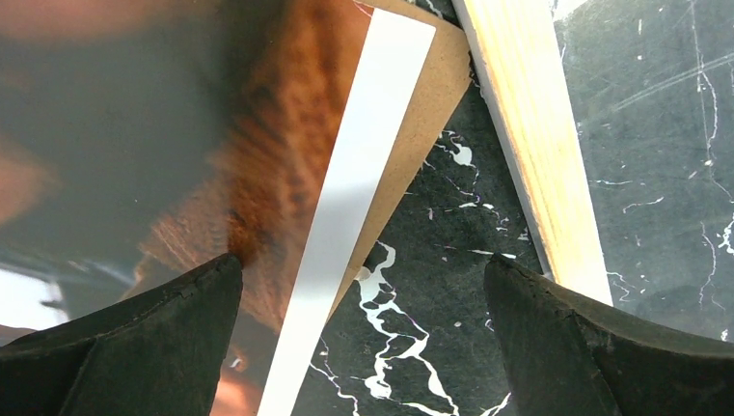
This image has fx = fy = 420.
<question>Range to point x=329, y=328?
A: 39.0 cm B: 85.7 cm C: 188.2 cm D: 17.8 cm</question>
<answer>D: 17.8 cm</answer>
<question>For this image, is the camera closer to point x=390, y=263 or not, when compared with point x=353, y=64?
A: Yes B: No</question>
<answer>B: No</answer>
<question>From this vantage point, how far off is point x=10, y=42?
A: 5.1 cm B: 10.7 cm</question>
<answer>B: 10.7 cm</answer>
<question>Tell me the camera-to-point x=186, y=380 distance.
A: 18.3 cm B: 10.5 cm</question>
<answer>B: 10.5 cm</answer>
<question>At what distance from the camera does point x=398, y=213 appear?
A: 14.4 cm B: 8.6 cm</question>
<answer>A: 14.4 cm</answer>
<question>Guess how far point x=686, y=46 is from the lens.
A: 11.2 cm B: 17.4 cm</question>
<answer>A: 11.2 cm</answer>
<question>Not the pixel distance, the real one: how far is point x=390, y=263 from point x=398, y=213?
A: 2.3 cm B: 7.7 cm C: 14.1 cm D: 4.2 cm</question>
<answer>A: 2.3 cm</answer>
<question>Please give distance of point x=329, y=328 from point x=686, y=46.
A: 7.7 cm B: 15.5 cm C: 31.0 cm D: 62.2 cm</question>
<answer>B: 15.5 cm</answer>
